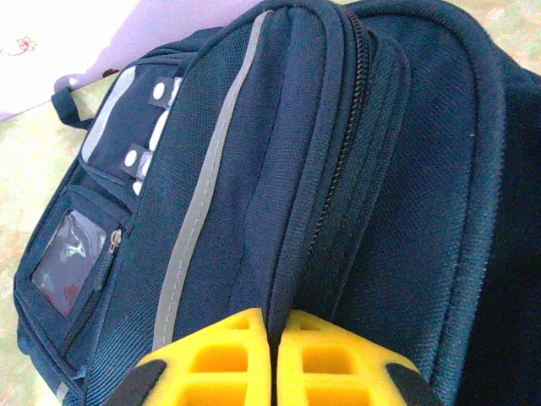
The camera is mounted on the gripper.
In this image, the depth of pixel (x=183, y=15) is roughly 428 mm.
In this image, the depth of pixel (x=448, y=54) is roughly 98 mm.
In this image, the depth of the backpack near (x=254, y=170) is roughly 113 mm.
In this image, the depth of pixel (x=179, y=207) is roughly 131 mm.
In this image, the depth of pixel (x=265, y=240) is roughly 92 mm.
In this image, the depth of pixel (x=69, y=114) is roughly 421 mm.
